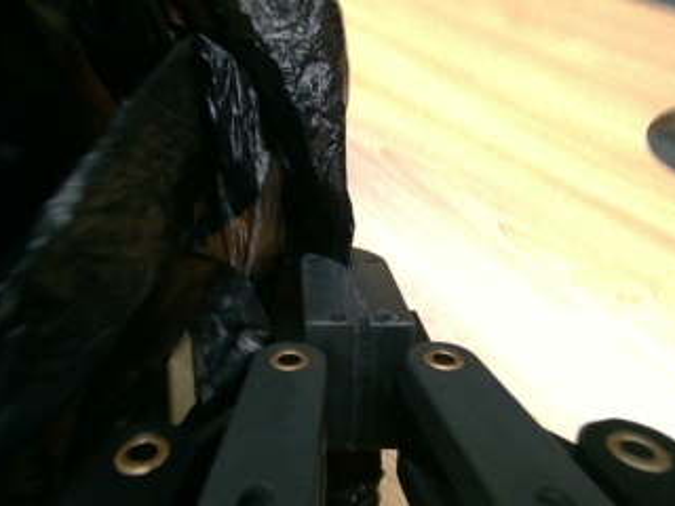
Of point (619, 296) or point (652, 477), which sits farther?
point (619, 296)

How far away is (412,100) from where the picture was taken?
0.898ft

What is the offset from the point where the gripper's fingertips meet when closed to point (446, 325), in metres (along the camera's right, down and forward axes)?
(0.048, 0.026, 0.095)

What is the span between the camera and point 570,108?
0.259m

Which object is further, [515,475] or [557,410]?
[557,410]

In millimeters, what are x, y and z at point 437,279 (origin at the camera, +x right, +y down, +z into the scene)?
(46, 12, 219)

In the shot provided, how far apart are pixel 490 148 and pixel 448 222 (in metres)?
0.052

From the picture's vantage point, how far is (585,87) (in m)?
0.264

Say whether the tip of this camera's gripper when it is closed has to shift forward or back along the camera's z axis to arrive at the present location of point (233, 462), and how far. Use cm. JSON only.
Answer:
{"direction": "back", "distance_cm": 6.3}

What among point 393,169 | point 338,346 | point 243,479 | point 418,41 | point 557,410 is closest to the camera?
point 243,479

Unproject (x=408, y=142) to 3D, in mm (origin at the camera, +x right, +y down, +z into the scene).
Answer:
(39, -62, 259)

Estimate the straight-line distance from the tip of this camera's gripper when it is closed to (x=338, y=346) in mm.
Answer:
34

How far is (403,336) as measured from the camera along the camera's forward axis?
0.081 metres

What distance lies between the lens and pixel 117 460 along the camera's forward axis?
0.053m

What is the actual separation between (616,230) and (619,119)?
7.0 centimetres

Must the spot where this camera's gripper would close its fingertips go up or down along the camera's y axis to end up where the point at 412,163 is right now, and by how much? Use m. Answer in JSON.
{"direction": "up", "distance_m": 0.055}

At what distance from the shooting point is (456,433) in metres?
0.057

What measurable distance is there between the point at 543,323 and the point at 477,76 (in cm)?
15.3

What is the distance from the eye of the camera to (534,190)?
0.774 feet

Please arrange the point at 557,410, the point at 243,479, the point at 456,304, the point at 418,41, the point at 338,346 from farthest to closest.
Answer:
the point at 418,41 → the point at 456,304 → the point at 557,410 → the point at 338,346 → the point at 243,479

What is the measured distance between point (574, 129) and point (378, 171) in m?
0.105

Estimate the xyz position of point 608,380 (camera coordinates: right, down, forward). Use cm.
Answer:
(10.8, 5.1, 19.1)

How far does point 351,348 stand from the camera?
8.1 cm

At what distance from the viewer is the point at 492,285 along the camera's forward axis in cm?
21.5

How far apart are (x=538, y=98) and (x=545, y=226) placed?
8.5 cm

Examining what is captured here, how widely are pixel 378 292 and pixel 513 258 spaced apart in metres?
0.147

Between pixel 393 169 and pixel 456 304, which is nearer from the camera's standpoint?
pixel 456 304
